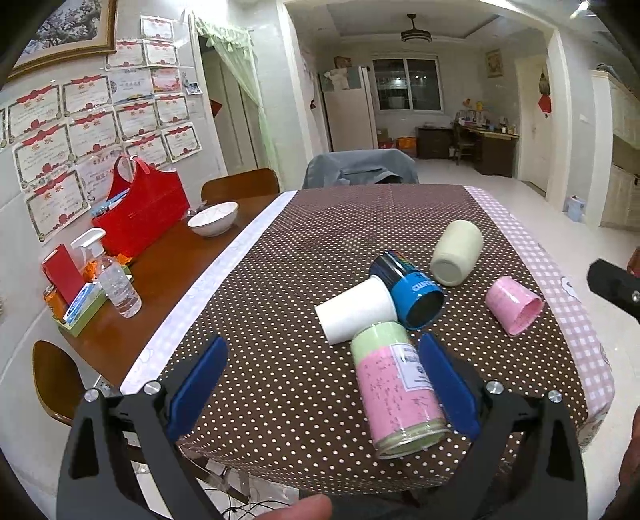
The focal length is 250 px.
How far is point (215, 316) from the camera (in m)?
0.393
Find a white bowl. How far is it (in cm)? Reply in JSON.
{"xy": [225, 215], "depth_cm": 66.1}
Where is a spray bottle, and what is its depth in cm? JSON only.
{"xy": [119, 289], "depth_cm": 40.4}
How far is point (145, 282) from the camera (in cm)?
54.1
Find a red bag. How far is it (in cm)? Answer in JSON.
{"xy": [154, 203], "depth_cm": 77.0}
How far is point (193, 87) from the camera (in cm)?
108.7
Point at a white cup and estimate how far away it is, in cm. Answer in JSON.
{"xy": [363, 306], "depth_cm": 28.6}
